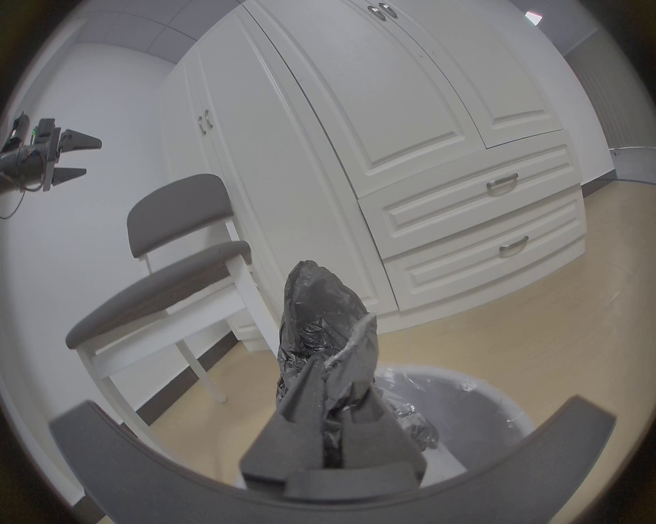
What depth does the camera see the spot at pixel column 447, row 130 at, in cm? -> 34.6 centimetres
If I'm looking through this camera, how far away is the spot at pixel column 378, row 262, in cm? -> 50.5 centimetres
distance the spot at pixel column 474, row 281 and the spot at pixel column 208, row 349
I need it in cm. -> 124.9 centimetres
